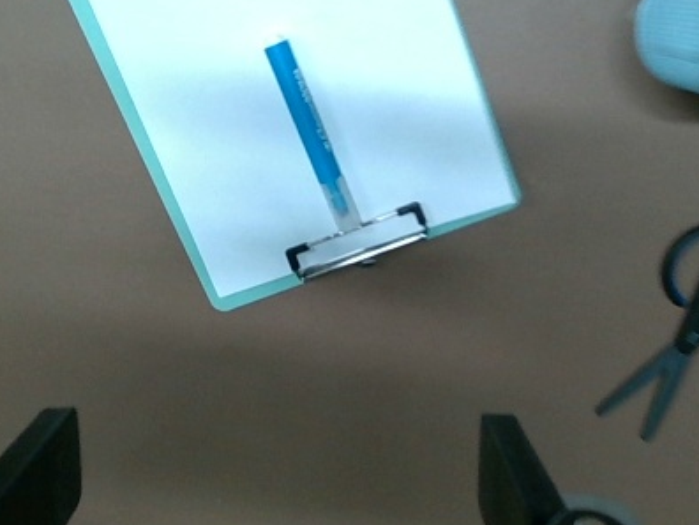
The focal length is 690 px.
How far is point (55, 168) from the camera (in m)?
0.459
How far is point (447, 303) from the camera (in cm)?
46.7
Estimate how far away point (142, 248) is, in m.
0.470
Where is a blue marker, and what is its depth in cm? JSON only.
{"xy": [281, 59], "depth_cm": 42.2}
